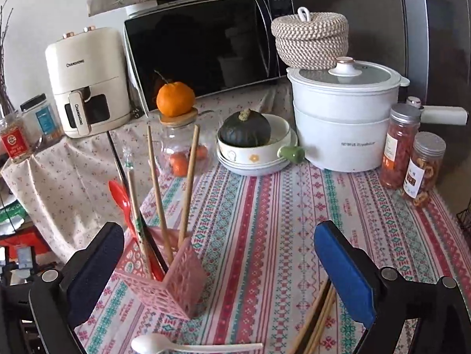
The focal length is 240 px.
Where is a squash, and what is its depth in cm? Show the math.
Pixel: (245, 128)
Endpoints: (220, 128), (270, 128)
Apparent span = 270 - 220 = 50 px
True span: about 10.0 cm
Depth = focal length * true span / apparent span = 240 * 10.0 / 50 = 48.0 cm
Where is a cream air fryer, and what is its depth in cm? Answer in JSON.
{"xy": [85, 63], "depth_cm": 53.1}
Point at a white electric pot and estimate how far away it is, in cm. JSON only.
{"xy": [342, 104], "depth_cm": 35.2}
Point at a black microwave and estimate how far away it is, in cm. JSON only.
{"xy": [215, 42], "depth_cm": 56.1}
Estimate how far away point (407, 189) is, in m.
0.314
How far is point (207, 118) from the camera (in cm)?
54.6
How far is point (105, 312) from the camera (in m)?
0.267
